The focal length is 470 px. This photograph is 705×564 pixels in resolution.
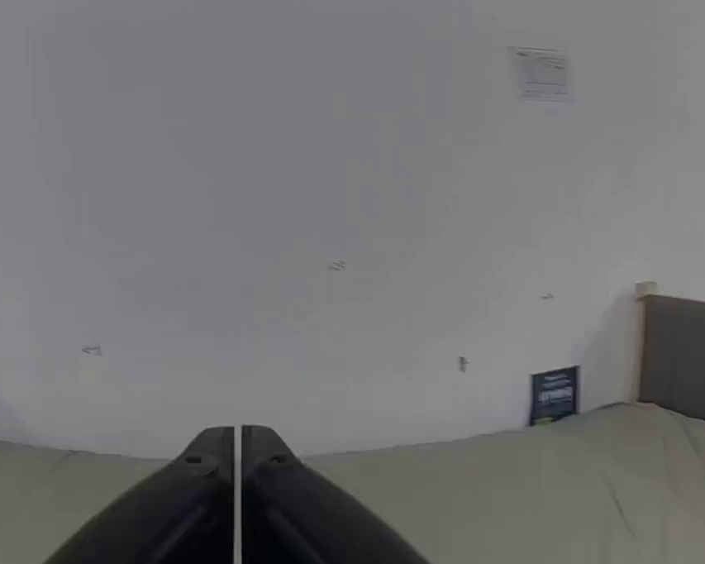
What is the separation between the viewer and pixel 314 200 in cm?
115.8

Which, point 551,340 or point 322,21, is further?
point 551,340

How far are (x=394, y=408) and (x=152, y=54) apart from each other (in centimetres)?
114.1

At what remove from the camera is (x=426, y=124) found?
1.197 m

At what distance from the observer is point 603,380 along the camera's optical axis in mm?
1357

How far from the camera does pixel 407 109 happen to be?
3.885 ft

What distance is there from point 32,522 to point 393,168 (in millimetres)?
1151

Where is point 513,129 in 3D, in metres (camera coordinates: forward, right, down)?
(1.245, 0.468, -0.409)

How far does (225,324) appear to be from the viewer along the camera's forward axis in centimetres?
114.1

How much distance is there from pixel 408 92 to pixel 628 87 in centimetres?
79.7

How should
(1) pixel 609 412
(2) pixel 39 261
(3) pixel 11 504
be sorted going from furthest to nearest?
(1) pixel 609 412 → (2) pixel 39 261 → (3) pixel 11 504

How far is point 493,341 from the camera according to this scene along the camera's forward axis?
127.5cm

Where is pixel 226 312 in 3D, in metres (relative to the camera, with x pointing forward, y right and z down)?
(1.139, -0.311, 0.078)

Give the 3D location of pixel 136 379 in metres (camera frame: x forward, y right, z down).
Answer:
(1.110, -0.543, 0.266)

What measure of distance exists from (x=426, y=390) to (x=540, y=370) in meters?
0.352

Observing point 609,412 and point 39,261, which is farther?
point 609,412

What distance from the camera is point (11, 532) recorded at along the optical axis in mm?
626

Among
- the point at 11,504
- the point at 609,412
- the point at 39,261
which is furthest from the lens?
the point at 609,412

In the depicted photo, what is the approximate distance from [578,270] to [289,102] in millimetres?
947

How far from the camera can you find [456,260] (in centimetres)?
123.8

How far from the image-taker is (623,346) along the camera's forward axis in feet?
4.461

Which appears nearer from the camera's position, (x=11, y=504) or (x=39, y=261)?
(x=11, y=504)

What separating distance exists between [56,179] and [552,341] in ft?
4.746
